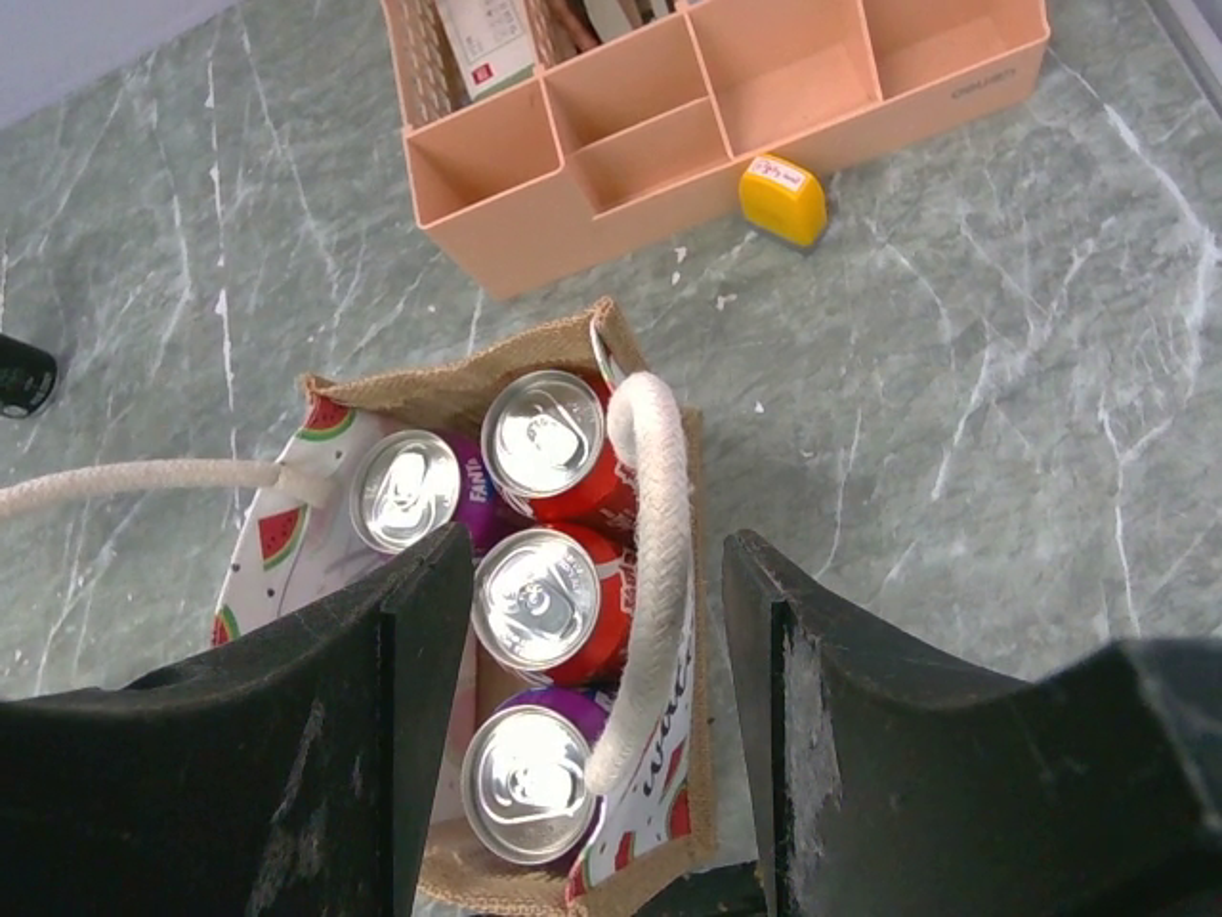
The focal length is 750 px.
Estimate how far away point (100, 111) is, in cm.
64.2
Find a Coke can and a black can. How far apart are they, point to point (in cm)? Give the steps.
Coke can: pixel (558, 583), depth ≈ 28.6 cm
Black can: pixel (27, 367), depth ≈ 54.2 cm
Offset across the image ≈ 42.6 cm
Depth offset = 54.2 − 28.6 = 25.6 cm
Total distance = √(offset across the image² + depth offset²) = √(42.6² + 25.6²) = 49.7 cm
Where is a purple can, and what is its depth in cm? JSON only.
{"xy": [422, 478], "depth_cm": 31.6}
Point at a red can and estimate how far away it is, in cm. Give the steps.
Location: (548, 457)
Edges: (532, 373), (572, 520)
Apparent span = √((572 − 532)² + (520 − 373)²) = 152 px
Actual span ≈ 6.2 cm
Depth = focal length × actual span / apparent span = 750 × 6.2 / 152 = 30.6 cm
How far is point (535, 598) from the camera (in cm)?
28.7
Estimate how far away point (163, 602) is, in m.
0.487
